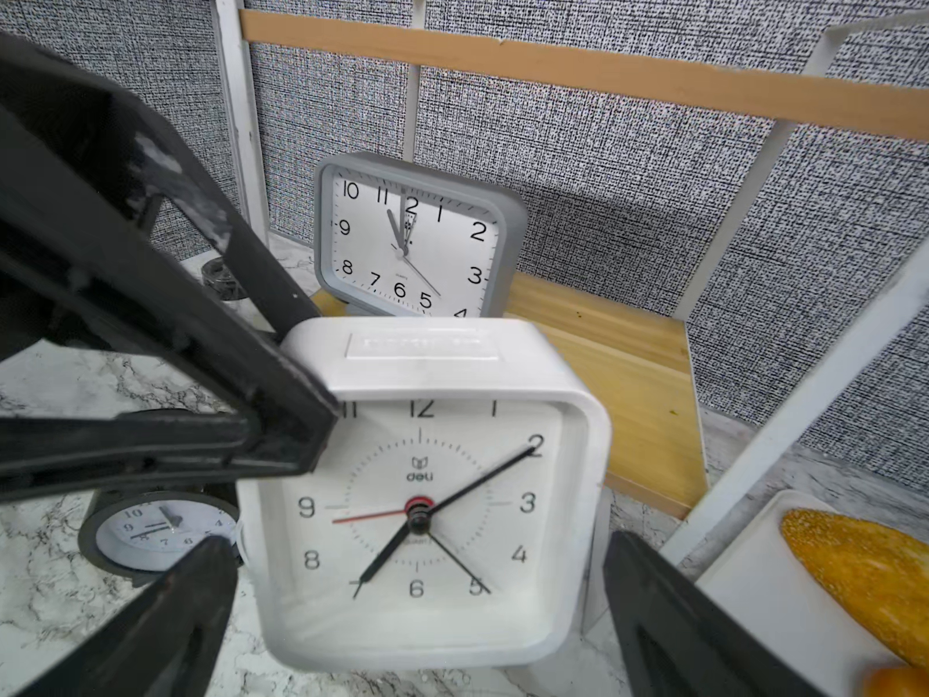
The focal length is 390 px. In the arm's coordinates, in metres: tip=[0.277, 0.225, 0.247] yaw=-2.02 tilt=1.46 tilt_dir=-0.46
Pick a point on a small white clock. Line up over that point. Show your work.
Small white clock: at (417, 553)
Going straight down, the gripper lands at: (413, 627)
Error right in the image ≈ -0.001 m
Error up in the image ≈ 0.009 m
Image right, in the arm's axes = (cos(yaw), sin(yaw)) = (cos(-2.02), sin(-2.02)) = (-0.434, -0.901)
Image up, in the arm's axes = (-sin(yaw), cos(yaw)) = (0.901, -0.434)
Move = error right × image right + error up × image up = -0.001 × (-0.434, -0.901) + 0.009 × (0.901, -0.434) = (0.009, -0.003) m
New position = tip + move = (0.277, 0.225) + (0.009, -0.003) = (0.286, 0.222) m
Length of the move = √(0.009² + (-0.003)²) = 0.009 m
Lined up before moving (within 0.02 m)? 0.009 < 0.02, so yes
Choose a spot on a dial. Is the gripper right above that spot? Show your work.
Dial: at (413, 243)
Going straight down, the gripper lands at: (413, 627)
Error right in the image ≈ -0.009 m
Error up in the image ≈ 0.209 m
Image right, in the arm's axes = (cos(yaw), sin(yaw)) = (cos(-2.02), sin(-2.02)) = (-0.434, -0.901)
Image up, in the arm's axes = (-sin(yaw), cos(yaw)) = (0.901, -0.434)
Move = error right × image right + error up × image up = -0.009 × (-0.434, -0.901) + 0.209 × (0.901, -0.434) = (0.192, -0.083) m
New position = tip + move = (0.277, 0.225) + (0.192, -0.083) = (0.469, 0.142) m
Length of the move = √(0.192² + (-0.083)²) = 0.209 m
Lined up (within 0.02 m)? 0.209 ≥ 0.02, so no
